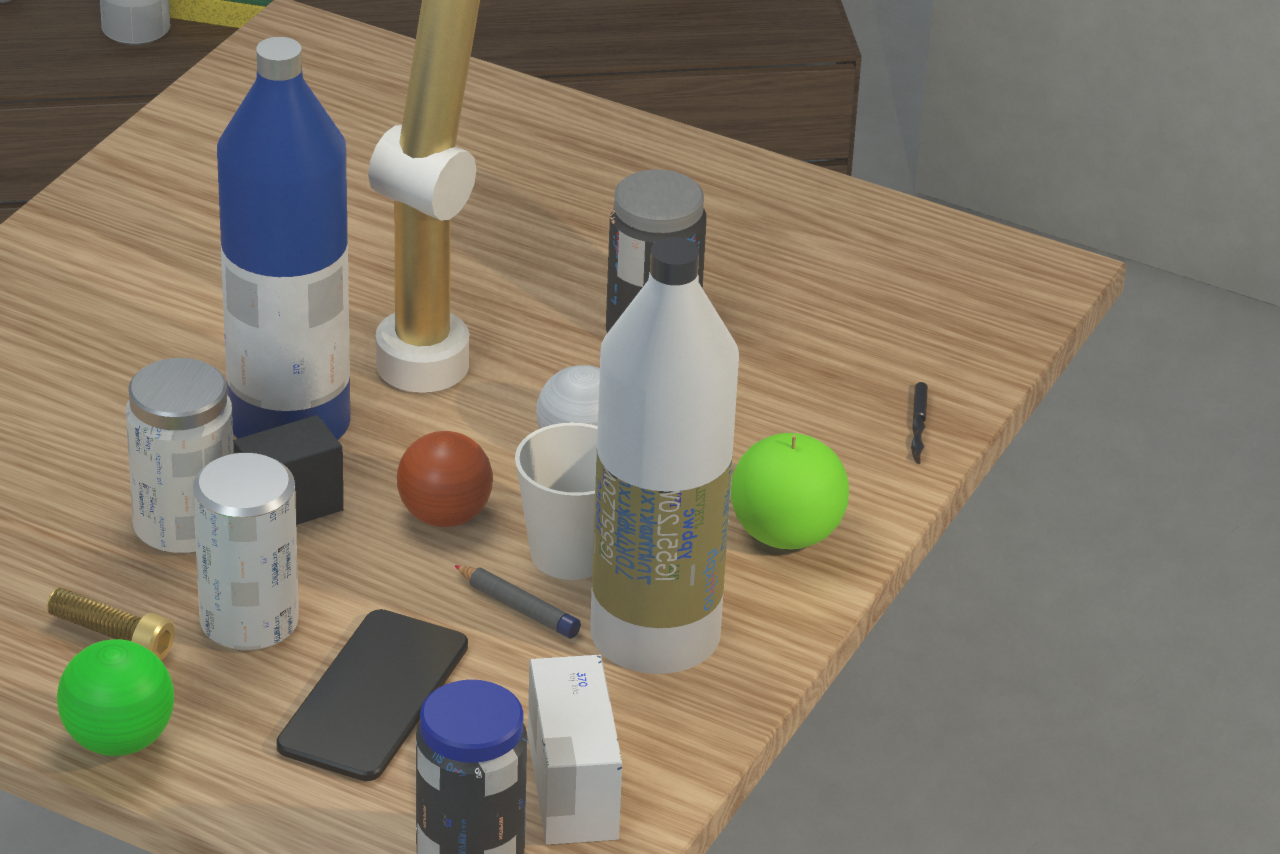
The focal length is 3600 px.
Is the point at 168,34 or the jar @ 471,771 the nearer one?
the jar @ 471,771
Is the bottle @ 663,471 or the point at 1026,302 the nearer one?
the bottle @ 663,471
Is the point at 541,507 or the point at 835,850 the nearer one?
the point at 541,507
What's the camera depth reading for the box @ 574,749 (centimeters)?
~223 centimetres
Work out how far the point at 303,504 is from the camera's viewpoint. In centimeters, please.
~249 centimetres
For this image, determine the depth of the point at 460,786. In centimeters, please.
~217 centimetres
